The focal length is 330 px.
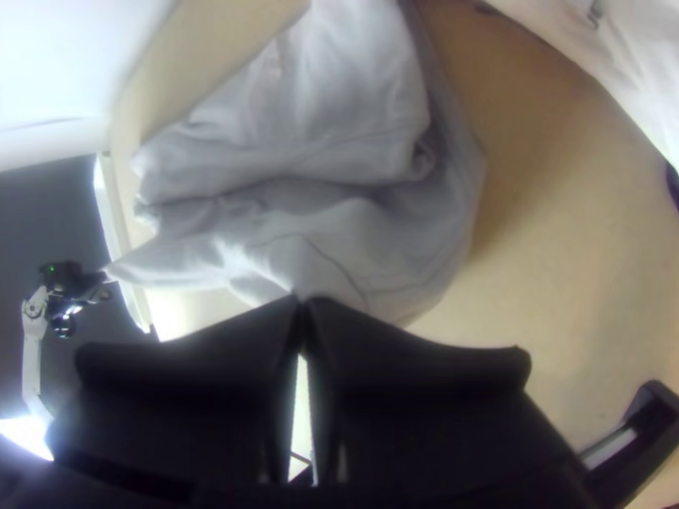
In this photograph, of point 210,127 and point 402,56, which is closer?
point 402,56

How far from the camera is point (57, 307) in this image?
0.443 metres

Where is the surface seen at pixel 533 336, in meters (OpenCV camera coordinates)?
(0.143, 0.064, 0.202)

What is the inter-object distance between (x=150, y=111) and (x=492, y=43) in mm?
549

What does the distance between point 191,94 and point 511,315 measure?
0.443m

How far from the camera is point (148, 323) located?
80.1 cm

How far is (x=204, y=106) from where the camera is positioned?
30.5 centimetres

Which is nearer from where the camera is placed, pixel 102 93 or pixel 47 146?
pixel 102 93

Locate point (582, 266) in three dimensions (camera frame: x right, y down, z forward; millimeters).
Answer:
(159, 13, 168)

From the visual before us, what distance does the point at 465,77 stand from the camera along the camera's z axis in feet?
0.582

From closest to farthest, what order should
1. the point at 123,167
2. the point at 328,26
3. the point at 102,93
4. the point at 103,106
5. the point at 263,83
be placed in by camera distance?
the point at 328,26 < the point at 263,83 < the point at 123,167 < the point at 102,93 < the point at 103,106

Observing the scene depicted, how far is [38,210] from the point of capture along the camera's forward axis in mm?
1158

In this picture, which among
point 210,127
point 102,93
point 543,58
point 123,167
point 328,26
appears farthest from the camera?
point 102,93

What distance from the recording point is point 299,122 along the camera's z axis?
228 millimetres

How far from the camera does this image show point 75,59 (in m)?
0.532

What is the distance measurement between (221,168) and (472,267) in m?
0.241

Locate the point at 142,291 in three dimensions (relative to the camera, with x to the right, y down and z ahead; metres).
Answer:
(-0.530, 0.116, 0.765)

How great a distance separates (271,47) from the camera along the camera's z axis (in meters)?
0.224

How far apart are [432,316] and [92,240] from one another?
183.0 centimetres

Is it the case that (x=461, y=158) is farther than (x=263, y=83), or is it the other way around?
(x=263, y=83)

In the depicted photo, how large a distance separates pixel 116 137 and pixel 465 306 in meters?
0.827

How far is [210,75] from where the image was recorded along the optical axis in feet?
1.083

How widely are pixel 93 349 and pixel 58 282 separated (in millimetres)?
634
